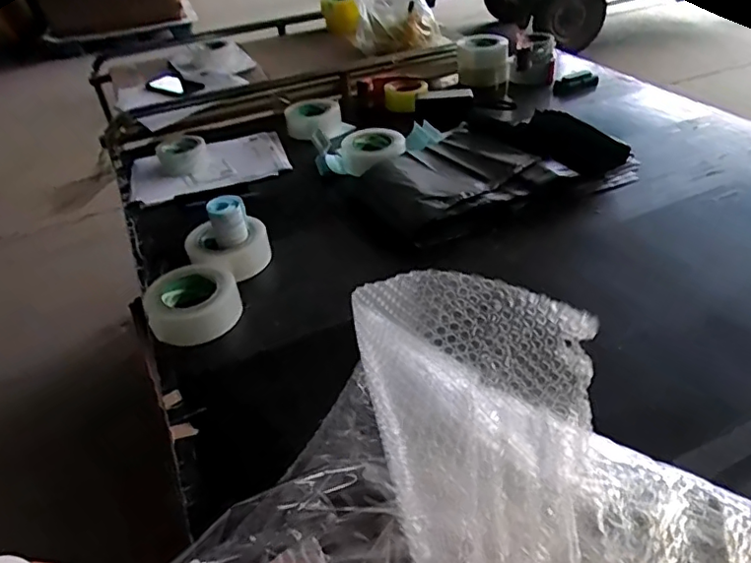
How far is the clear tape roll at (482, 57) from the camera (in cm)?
134.5
